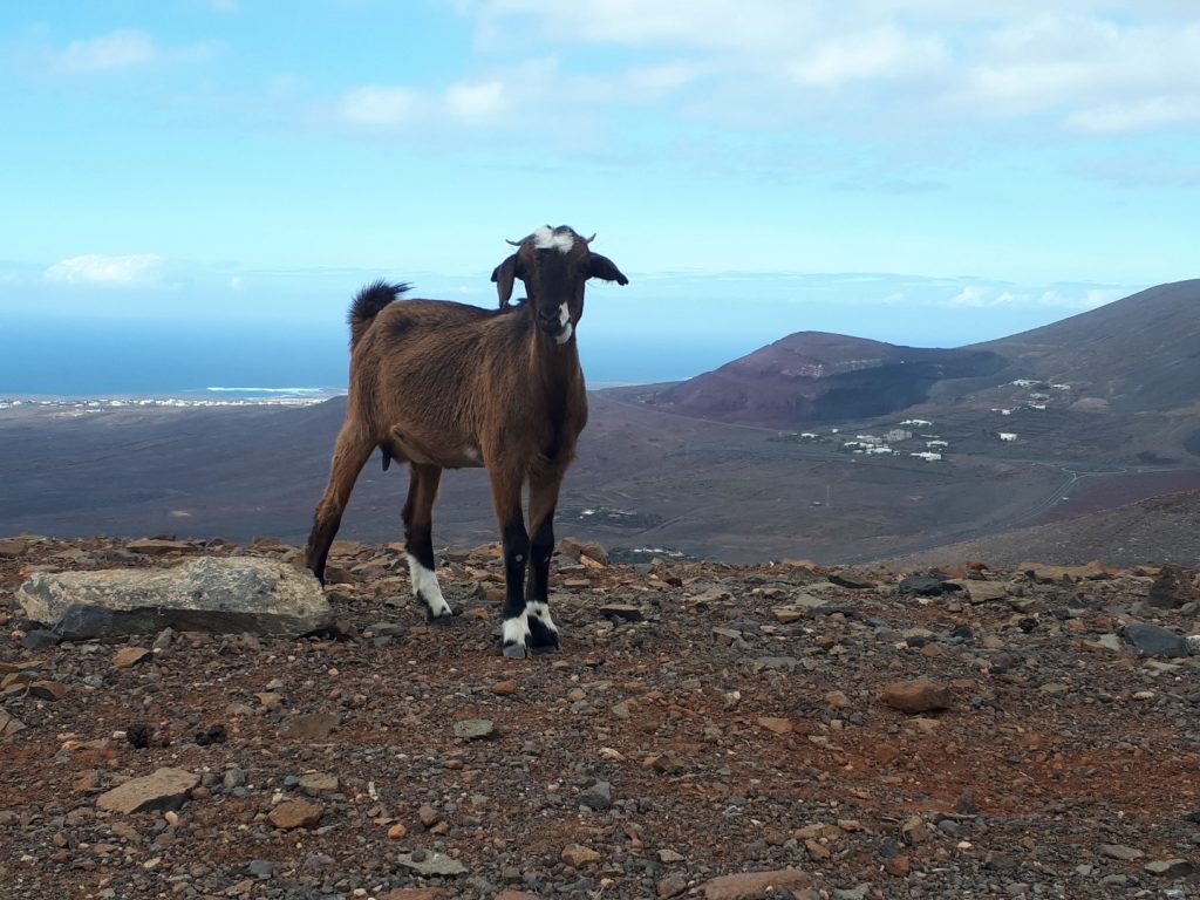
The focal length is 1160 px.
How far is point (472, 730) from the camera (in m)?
7.043
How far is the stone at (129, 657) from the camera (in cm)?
843.0
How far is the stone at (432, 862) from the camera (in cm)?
526.2
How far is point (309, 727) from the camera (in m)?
7.133
